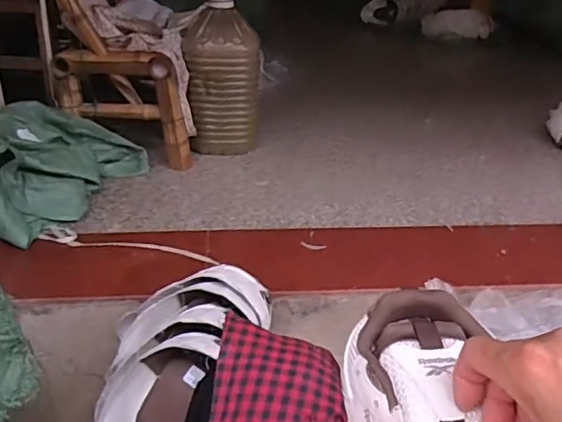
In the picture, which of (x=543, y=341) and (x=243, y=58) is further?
(x=243, y=58)

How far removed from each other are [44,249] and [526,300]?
2.957 ft

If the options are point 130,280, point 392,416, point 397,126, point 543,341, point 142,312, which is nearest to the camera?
point 543,341

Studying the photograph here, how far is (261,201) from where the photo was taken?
1287 mm

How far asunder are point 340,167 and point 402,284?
1.564 ft

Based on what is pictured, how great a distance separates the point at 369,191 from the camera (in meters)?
1.35

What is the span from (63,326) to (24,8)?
755mm

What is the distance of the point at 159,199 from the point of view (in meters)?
1.27

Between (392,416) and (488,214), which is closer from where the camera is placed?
(392,416)

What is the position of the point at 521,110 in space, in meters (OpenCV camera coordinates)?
(0.751, -0.314, 1.760)

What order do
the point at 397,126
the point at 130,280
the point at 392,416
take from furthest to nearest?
the point at 397,126 → the point at 130,280 → the point at 392,416

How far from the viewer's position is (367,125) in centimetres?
165.0

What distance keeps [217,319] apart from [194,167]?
0.64 meters

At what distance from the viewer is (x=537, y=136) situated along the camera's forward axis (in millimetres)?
1580

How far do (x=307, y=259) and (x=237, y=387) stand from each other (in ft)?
2.38

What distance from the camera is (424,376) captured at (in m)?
0.36

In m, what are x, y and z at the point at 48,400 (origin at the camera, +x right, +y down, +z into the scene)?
(-0.334, 0.272, 0.816)

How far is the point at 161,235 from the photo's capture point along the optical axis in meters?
1.16

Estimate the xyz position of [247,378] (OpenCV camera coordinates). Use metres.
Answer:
(-0.023, 0.113, 0.383)

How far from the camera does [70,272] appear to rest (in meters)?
1.07

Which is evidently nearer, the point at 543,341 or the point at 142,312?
the point at 543,341

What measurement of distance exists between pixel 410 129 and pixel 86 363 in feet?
3.59

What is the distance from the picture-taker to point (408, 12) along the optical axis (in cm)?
264.4
